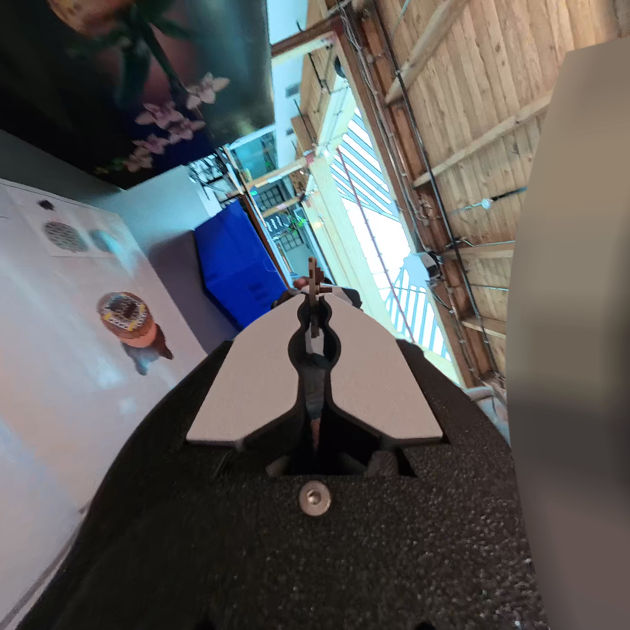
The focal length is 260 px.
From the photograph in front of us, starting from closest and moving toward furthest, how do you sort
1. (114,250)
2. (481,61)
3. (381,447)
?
(381,447), (114,250), (481,61)

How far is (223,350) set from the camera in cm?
9.2

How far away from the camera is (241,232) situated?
0.434 m

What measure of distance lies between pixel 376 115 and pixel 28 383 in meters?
5.188

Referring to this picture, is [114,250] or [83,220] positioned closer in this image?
[83,220]

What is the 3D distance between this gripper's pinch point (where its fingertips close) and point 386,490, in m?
0.104

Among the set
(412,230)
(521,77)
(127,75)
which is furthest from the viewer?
(412,230)

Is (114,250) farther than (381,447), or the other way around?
(114,250)

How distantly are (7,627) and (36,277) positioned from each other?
14.6cm

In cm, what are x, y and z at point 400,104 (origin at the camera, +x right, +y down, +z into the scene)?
(132.0, -326.4, 409.8)

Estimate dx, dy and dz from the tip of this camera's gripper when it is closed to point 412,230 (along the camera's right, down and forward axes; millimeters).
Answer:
(1662, -1429, 4371)

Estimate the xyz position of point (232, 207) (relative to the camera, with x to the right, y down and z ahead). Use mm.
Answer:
(-152, -197, 486)

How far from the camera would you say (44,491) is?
0.347 ft

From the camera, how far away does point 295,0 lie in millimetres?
4162

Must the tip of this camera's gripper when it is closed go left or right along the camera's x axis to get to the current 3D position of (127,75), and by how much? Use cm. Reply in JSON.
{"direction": "left", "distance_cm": 12.3}

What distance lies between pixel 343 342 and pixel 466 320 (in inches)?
209.82

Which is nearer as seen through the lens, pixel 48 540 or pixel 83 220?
pixel 48 540

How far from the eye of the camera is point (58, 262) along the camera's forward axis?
0.540 feet

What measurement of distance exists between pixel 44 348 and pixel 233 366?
0.118 m

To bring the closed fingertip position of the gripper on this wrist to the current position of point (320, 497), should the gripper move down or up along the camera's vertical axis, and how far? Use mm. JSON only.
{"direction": "down", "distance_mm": 44}

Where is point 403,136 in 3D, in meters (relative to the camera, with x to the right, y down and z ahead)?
(1.408, -2.844, 4.223)

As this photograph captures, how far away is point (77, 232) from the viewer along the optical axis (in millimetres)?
195

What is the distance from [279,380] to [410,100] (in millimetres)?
5180

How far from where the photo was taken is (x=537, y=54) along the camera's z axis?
225.8 cm

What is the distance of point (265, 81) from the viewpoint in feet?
0.764

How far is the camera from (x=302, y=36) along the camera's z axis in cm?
370.9

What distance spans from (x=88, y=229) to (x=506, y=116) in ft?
12.699
